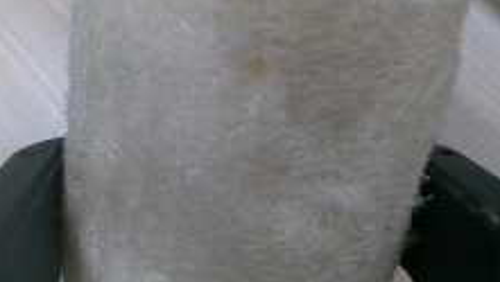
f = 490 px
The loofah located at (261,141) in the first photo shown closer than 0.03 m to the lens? no
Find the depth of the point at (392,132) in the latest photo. 0.067 m
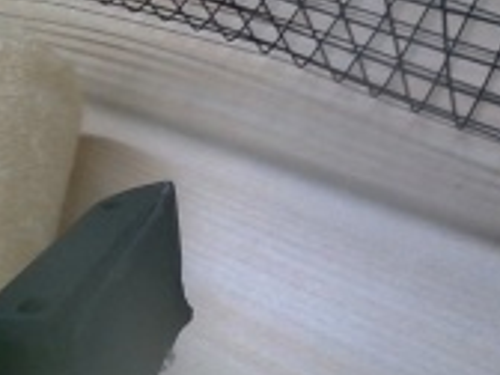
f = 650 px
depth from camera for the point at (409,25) 0.184 m
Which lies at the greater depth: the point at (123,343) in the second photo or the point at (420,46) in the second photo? the point at (420,46) in the second photo
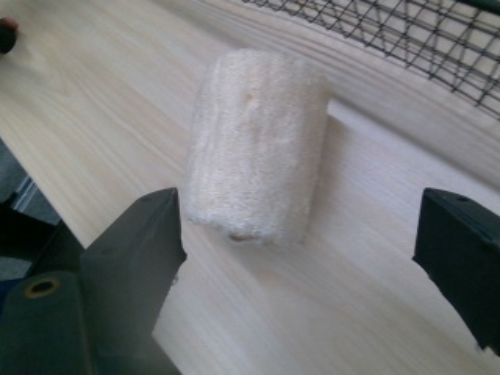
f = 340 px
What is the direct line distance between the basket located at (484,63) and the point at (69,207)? 0.277 m
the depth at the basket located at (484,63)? 0.162 m
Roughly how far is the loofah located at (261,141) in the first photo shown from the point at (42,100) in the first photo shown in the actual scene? 0.141 m
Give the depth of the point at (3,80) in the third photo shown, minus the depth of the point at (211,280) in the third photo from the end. 0.260 m
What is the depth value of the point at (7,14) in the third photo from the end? 0.175 m
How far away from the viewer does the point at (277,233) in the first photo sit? 0.067 m
